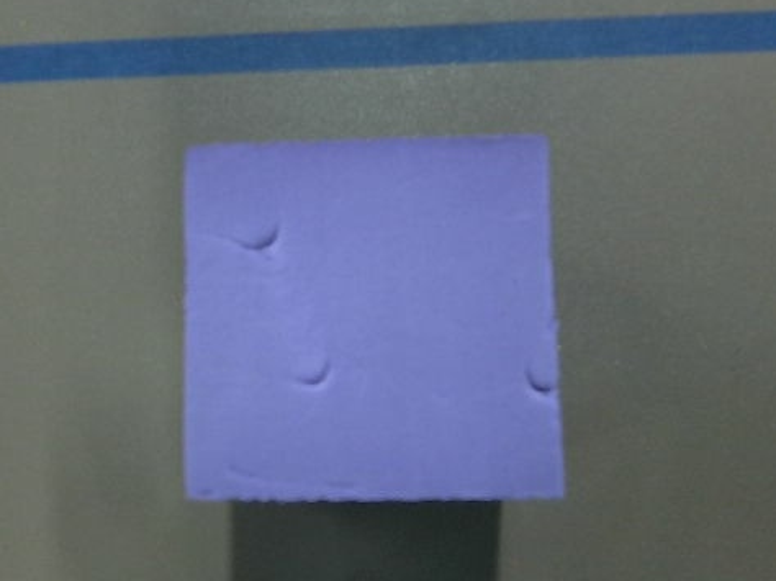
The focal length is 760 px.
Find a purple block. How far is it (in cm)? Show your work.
Position in the image: (372, 321)
Endpoints: (186, 325), (553, 316)
Apparent size = √((553 - 186)² + (325 - 316)²) = 367 px
Actual size ≈ 6.0 cm
Depth = focal length × actual size / apparent size = 760 × 6.0 / 367 = 12.4 cm
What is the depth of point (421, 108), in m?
0.187
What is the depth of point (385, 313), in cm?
12.5
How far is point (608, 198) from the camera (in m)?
0.182
